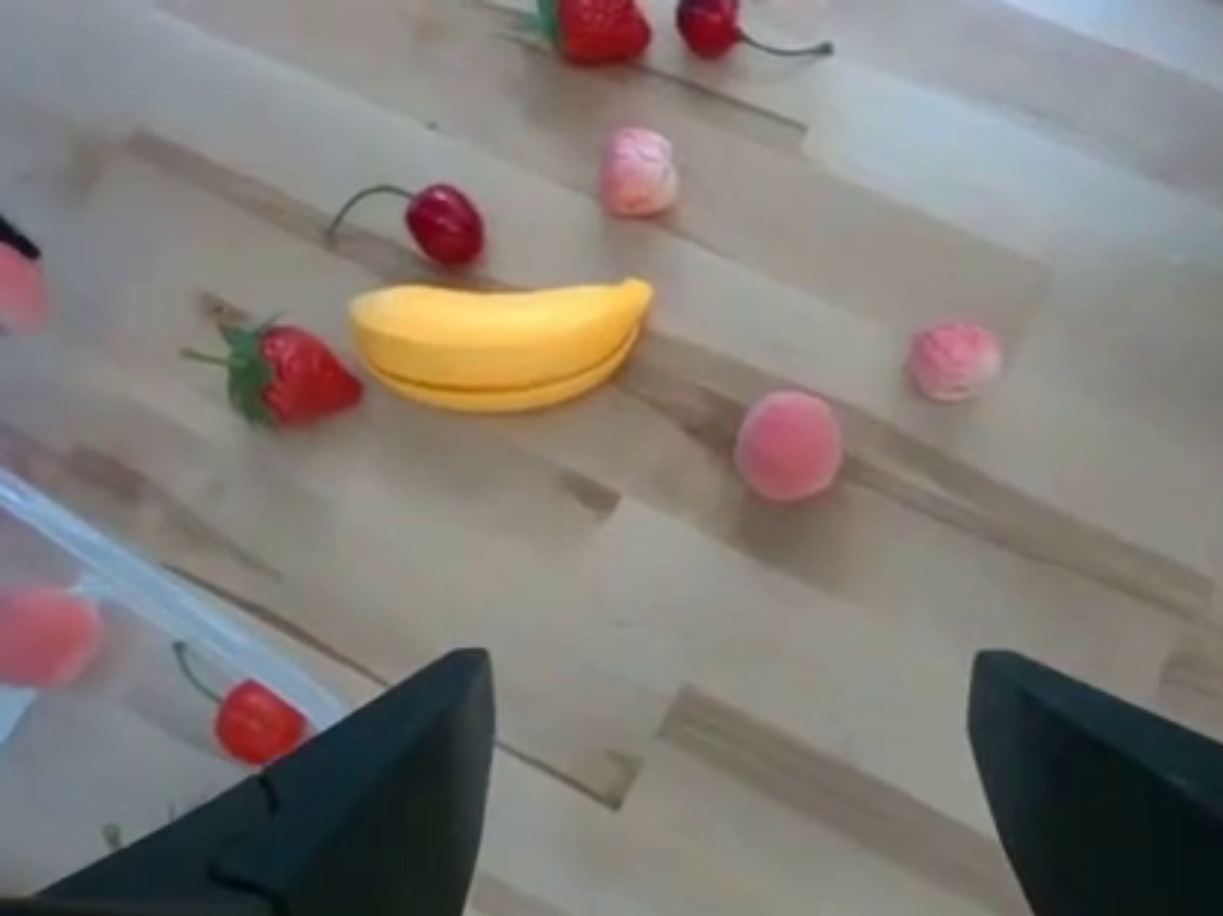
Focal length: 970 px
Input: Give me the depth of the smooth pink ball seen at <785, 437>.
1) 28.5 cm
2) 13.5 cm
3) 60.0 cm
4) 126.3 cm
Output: 1) 28.5 cm
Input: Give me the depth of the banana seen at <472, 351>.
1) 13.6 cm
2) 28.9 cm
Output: 2) 28.9 cm
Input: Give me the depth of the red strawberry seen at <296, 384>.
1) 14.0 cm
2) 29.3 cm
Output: 2) 29.3 cm
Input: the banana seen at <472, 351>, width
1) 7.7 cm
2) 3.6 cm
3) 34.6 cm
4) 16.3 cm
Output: 2) 3.6 cm
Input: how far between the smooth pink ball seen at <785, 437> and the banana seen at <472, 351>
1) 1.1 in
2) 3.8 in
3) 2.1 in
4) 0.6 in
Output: 2) 3.8 in
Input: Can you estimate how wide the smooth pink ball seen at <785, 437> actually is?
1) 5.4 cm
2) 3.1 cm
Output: 2) 3.1 cm
